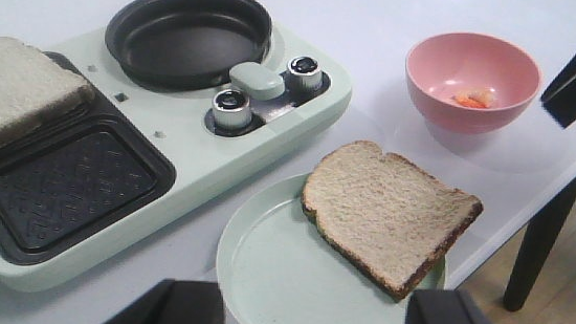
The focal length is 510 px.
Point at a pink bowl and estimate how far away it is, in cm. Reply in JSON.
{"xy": [448, 65], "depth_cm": 58.0}
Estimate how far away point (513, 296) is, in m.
1.24
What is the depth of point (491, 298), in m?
1.31
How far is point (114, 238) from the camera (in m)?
0.39
